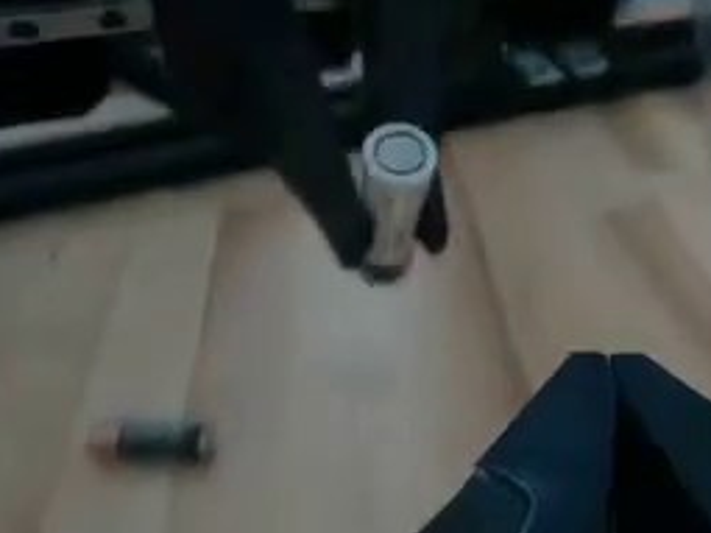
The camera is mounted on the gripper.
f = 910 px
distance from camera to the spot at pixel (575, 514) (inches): 2.6
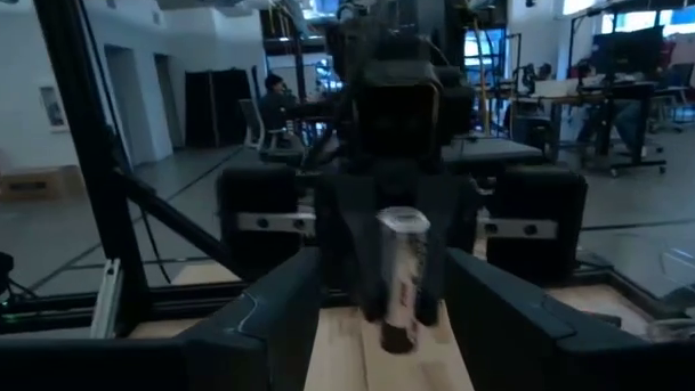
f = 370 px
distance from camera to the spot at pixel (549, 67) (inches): 197.2
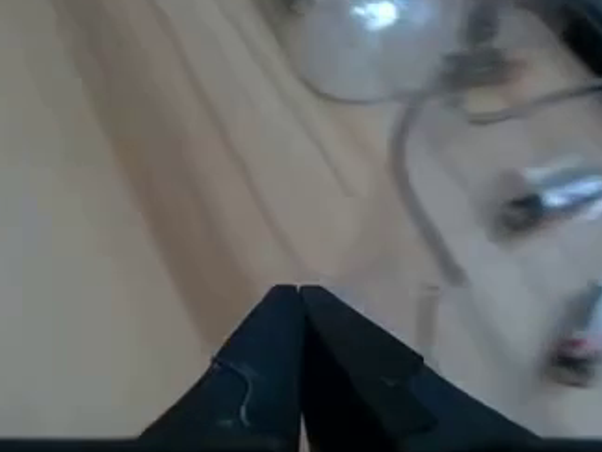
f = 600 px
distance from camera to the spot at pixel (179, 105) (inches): 10.8
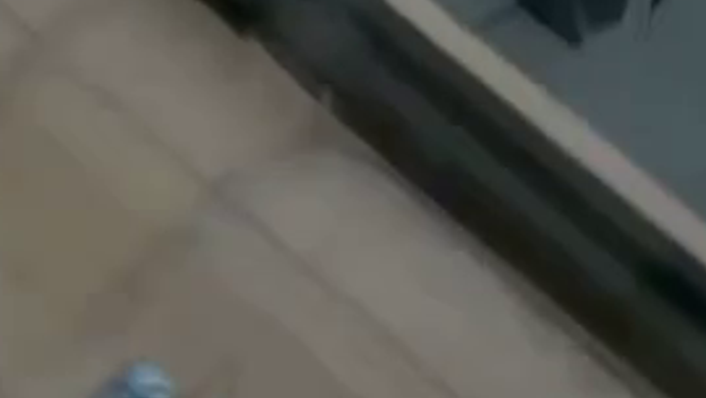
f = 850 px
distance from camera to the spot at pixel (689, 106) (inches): 8.6
